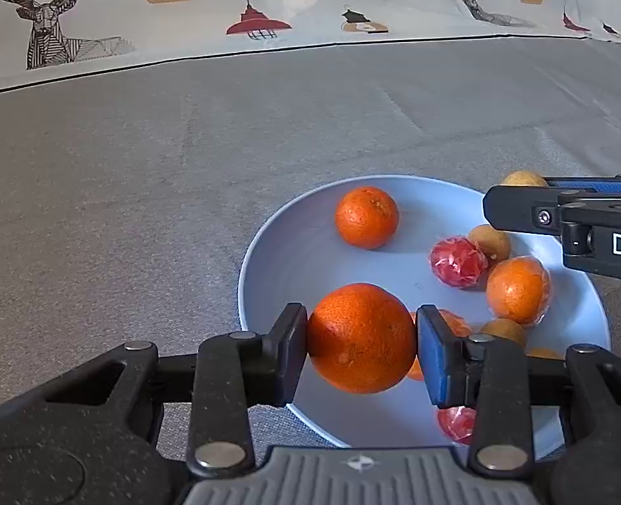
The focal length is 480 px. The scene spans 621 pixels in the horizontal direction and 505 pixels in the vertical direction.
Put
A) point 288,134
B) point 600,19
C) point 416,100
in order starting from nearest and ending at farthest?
point 288,134 < point 416,100 < point 600,19

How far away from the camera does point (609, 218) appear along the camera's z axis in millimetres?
122

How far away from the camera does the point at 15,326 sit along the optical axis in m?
0.226

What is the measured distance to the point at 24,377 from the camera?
0.674ft

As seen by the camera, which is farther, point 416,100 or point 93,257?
point 416,100

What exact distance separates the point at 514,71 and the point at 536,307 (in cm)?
41.6

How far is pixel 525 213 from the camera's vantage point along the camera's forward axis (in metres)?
0.175

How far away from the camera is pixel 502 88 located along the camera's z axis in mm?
488

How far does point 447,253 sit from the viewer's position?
0.262m

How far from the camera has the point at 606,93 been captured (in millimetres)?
528

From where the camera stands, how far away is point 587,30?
745 mm

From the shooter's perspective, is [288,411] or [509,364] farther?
[288,411]

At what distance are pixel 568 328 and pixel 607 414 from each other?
20.7 cm

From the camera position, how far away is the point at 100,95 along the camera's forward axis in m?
0.400

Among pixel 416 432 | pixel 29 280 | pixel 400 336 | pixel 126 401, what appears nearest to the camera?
pixel 126 401

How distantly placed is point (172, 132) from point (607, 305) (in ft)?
1.137

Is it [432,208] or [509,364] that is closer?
[509,364]

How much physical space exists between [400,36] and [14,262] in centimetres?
50.5

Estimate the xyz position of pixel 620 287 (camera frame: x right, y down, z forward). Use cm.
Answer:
(21.2, 2.9, 28.2)

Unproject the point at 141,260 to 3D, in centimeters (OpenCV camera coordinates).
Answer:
(-10.0, 0.6, 27.3)

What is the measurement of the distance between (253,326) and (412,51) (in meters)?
0.439

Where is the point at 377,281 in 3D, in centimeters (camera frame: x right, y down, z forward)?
(3.8, 1.7, 27.2)

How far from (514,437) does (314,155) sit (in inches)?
12.48
